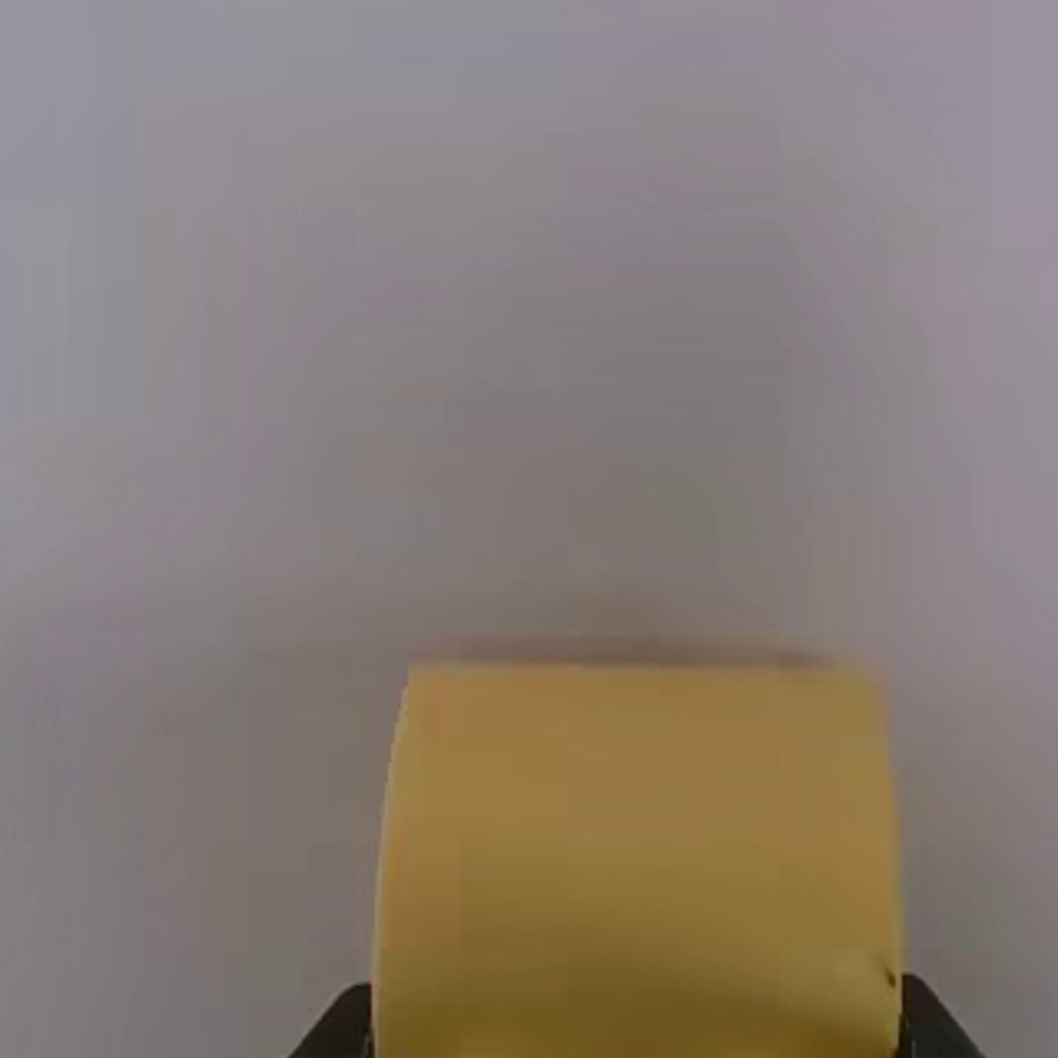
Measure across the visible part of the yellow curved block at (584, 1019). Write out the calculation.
Real size ≈ 3.2 cm
Edge pixels: (376, 1019), (897, 1019)
Size in pixels = 897 − 376 = 521 px
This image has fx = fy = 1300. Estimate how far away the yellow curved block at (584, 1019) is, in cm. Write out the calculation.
Depth = focal length × real size / size in pixels = 1300 × 3.2 / 521 = 8.0 cm
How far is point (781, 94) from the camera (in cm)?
9.2
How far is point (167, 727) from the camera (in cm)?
10.2
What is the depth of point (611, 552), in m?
0.098
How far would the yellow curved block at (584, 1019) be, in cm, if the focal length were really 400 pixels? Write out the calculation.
Depth = focal length × real size / size in pixels = 400 × 3.2 / 521 = 2.5 cm
